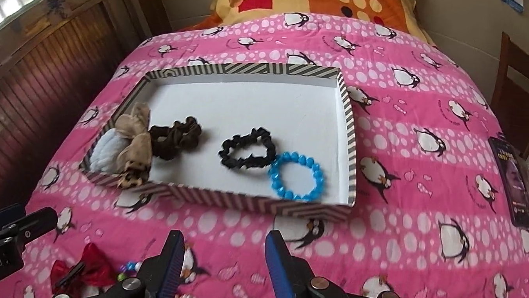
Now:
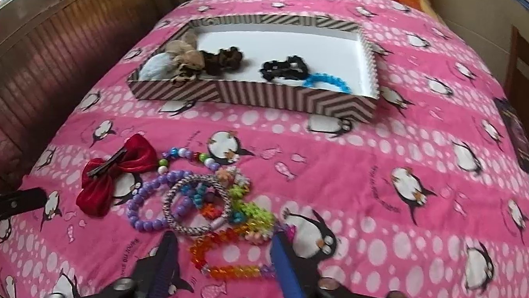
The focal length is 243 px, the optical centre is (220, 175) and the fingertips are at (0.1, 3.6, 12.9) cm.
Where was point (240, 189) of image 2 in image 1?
out of view
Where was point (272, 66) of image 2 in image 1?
[234, 144]
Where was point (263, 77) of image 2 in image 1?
[222, 165]
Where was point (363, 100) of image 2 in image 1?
[335, 207]
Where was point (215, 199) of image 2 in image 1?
out of view
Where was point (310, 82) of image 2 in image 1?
[277, 168]
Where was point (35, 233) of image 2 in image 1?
out of view
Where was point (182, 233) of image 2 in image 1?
out of view
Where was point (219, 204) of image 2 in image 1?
out of view
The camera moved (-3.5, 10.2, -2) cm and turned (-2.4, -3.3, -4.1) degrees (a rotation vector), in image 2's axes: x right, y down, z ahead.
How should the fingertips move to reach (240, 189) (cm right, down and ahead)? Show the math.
Match in image 1: out of view, so can't triangulate
Depth ≈ 21.0 cm
Right of the camera = (x - centre x) * depth / focal length = (240 - 220) * 21.0 / 243 = 1.7 cm
Down from the camera = (y - centre y) * depth / focal length = (189 - 175) * 21.0 / 243 = 1.2 cm
From the fingertips = (right, down, depth) - fingertips = (1.7, 1.2, 21.0) - (0.1, 3.6, 12.9) = (1.6, -2.4, 8.1) cm
Is that point where the fingertips would close? no
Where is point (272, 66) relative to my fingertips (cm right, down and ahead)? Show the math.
Match in image 1: (234, 144)
Lens distortion: too large to triangulate
Depth ≈ 29.9 cm
Right of the camera ≈ 7.0 cm
Down from the camera ≈ -14.7 cm
From the fingertips = (right, down, depth) - fingertips = (7.0, -14.7, 29.9) - (0.1, 3.6, 12.9) = (6.9, -18.3, 17.0) cm
Is that point where the fingertips would close? no
